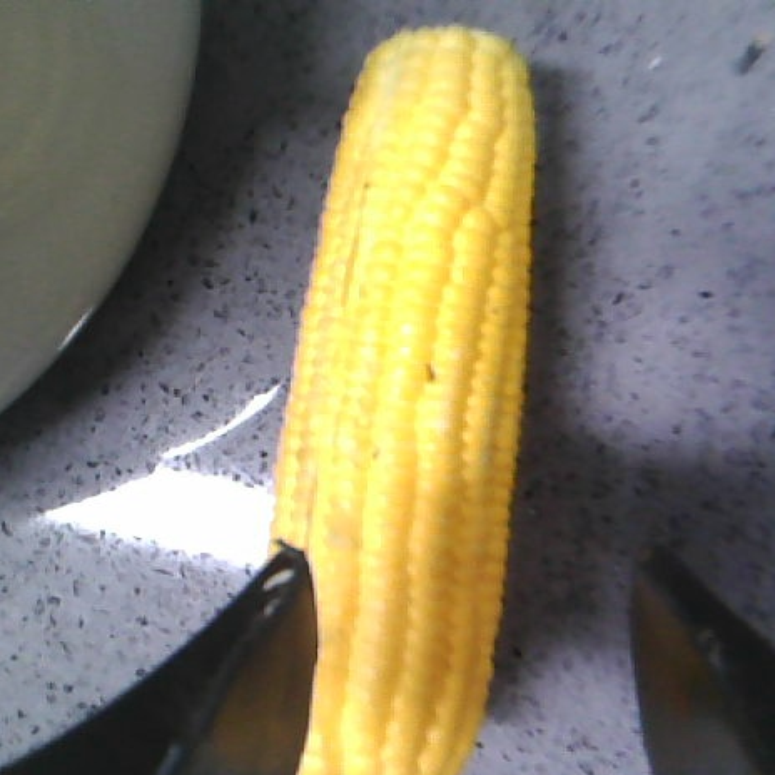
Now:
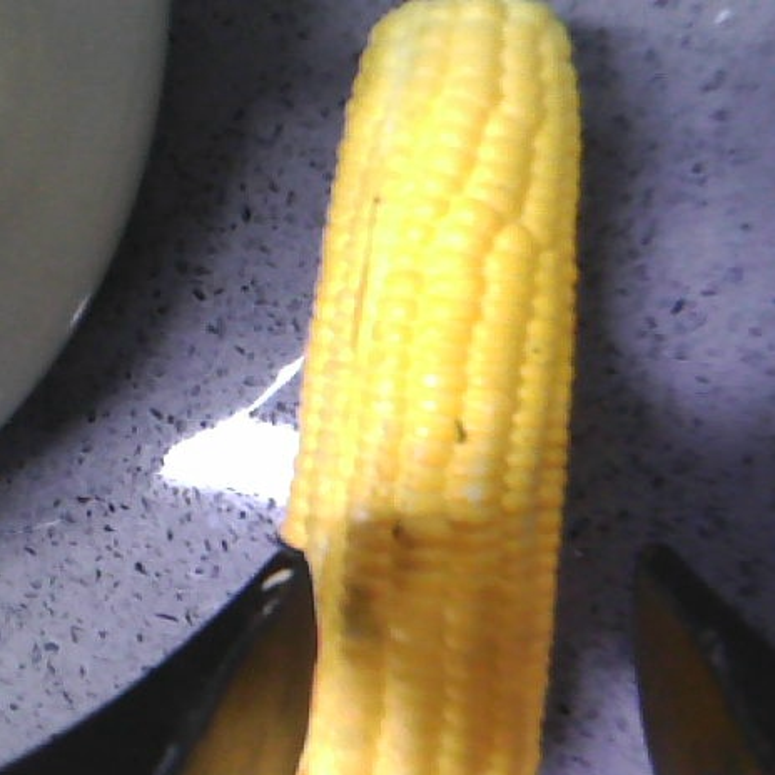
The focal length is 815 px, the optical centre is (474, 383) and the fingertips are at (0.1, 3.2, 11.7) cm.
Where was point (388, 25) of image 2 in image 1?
[379, 52]
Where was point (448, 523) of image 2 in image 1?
[418, 451]
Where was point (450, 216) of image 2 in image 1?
[426, 198]
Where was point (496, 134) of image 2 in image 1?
[465, 136]
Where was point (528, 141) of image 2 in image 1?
[491, 143]
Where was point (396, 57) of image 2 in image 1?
[385, 75]
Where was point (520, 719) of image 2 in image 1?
[473, 649]
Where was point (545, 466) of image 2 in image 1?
[501, 413]
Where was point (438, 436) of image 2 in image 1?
[412, 376]
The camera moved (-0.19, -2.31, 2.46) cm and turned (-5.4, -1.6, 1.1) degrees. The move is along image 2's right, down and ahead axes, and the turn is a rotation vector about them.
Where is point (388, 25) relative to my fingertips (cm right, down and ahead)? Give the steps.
Same point in image 1: (379, 52)
Lens distortion: small
Without the rotation = (379, 52) rotated by (5.4, 1.6, -1.1) degrees = (391, -38)
Disparity in y = -38 − 25 = -63 px
Pixels from centre = -38 − 383 = -421 px
Depth = (focal length × move down − pixels from centre × move ahead) / disparity = (815 × (-2.31) − (-421) × 2.46) / (-63) = (-1882.65 − (-1035.66)) / (-63) = -846.99 / (-63) = 13.4 cm
Right of the camera = (x − centre x) × depth / focal length = (388 − 474) × 13.4 / 815 = -1.4 cm
Down from the camera = (y − centre y) × depth / focal length = (25 − 383) × 13.4 / 815 = -5.9 cm
From the fingertips = (right, down, depth) − fingertips = (-1.4, -5.9, 13.4) − (0.1, 3.2, 11.7) = (-1.5, -9.1, 1.7) cm
Between the fingers? no
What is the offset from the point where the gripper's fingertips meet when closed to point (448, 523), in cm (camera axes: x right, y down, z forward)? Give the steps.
Same point in image 1: (418, 451)
Lens distortion: small
Without the rotation = (418, 451) rotated by (5.4, 1.6, -1.1) degrees = (442, 375)
Disparity in y = 375 − 523 = -148 px
Pixels from centre = 375 − 383 = -8 px
Depth = (focal length × move down − pixels from centre × move ahead) / disparity = (815 × (-2.31) − (-8) × 2.46) / (-148) = (-1882.65 − (-19.68)) / (-148) = -1862.97 / (-148) = 12.6 cm
Right of the camera = (x − centre x) × depth / focal length = (448 − 474) × 12.6 / 815 = -0.4 cm
Down from the camera = (y − centre y) × depth / focal length = (523 − 383) × 12.6 / 815 = 2.2 cm
From the fingertips = (right, down, depth) − fingertips = (-0.4, 2.2, 12.6) − (0.1, 3.2, 11.7) = (-0.5, -1.0, 0.9) cm
Between the fingers? maybe
